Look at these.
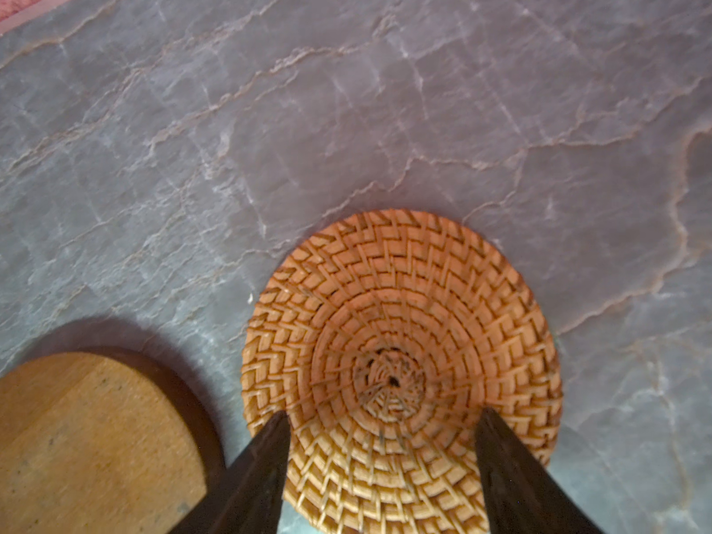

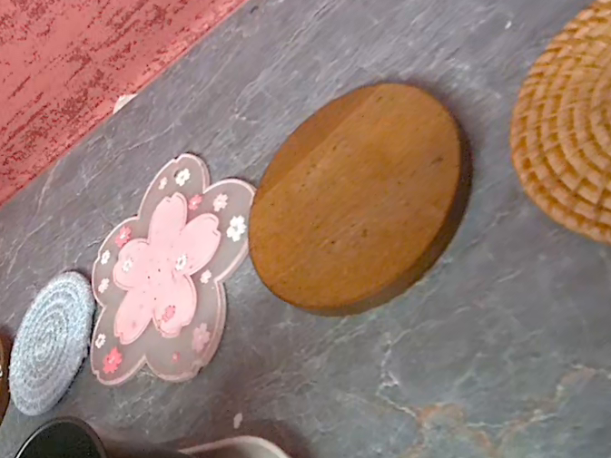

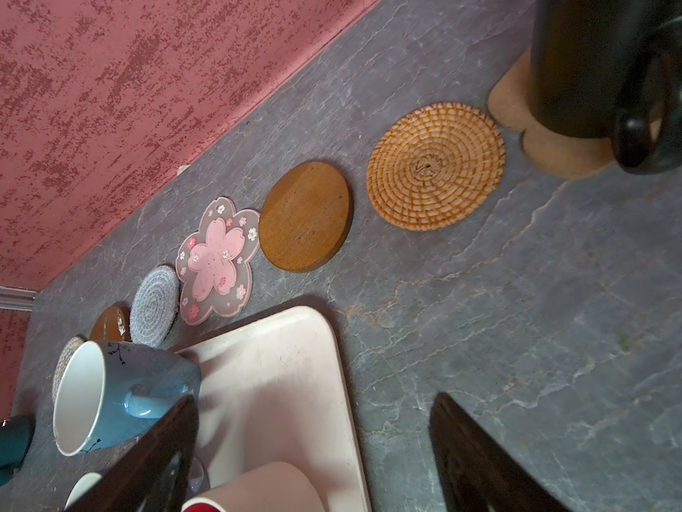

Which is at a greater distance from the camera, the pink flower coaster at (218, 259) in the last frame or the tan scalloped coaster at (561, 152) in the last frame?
the pink flower coaster

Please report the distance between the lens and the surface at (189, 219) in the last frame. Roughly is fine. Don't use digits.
three hundred ninety-two millimetres

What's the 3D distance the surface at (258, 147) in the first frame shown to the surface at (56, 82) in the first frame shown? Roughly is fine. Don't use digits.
ninety-eight millimetres

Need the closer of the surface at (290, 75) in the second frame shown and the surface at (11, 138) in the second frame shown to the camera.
the surface at (290, 75) in the second frame shown

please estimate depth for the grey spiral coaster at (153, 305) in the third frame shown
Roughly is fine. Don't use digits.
three hundred sixty-nine millimetres

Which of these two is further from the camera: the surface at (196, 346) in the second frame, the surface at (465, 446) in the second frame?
the surface at (196, 346) in the second frame

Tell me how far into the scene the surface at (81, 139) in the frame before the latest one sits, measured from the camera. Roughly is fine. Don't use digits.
five hundred seventy-one millimetres

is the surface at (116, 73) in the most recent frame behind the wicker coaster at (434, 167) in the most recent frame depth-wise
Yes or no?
yes

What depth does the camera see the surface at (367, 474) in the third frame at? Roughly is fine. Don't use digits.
two hundred fourteen millimetres

